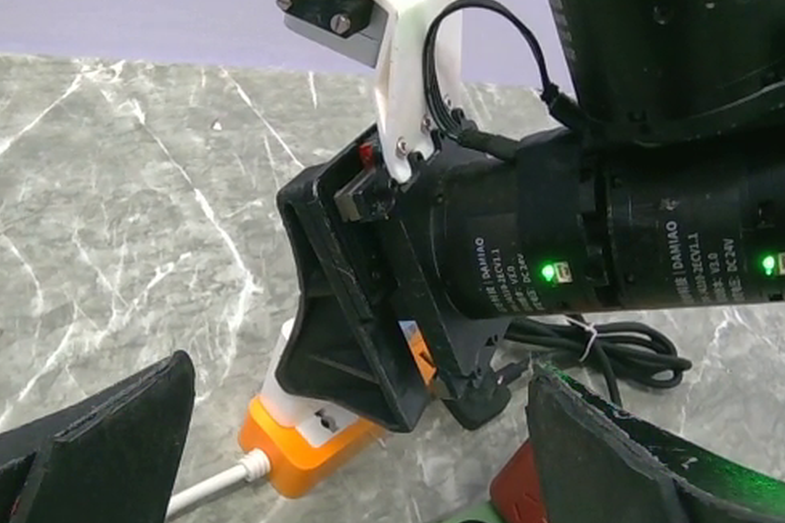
To be level with the red plug, the gripper must still advance 0.042 m.
Measured against the claw, the red plug lies right.
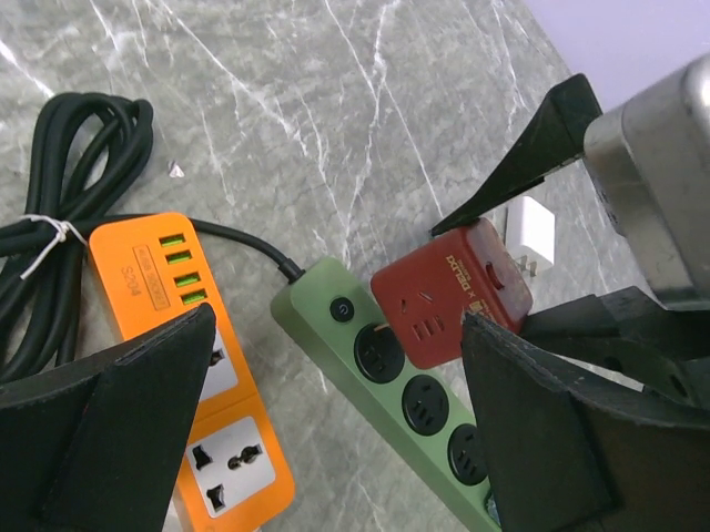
To be level with the white adapter at 530,222, the gripper must still advance 0.211 m.
Measured against the claw, the green power strip at 326,310 lies left.
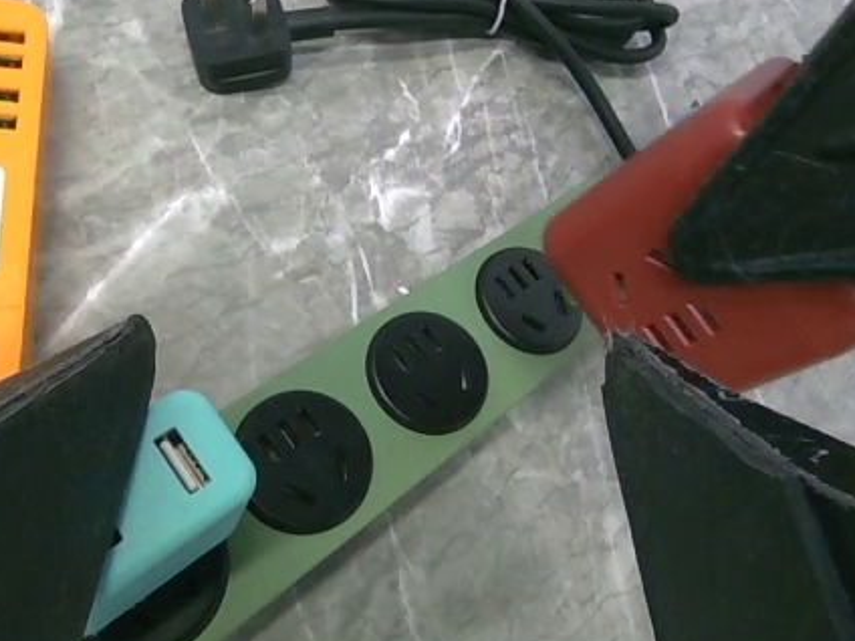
To be level with the dark red cube adapter, the gripper must still advance 0.011 m.
Measured against the claw, the dark red cube adapter lies right.
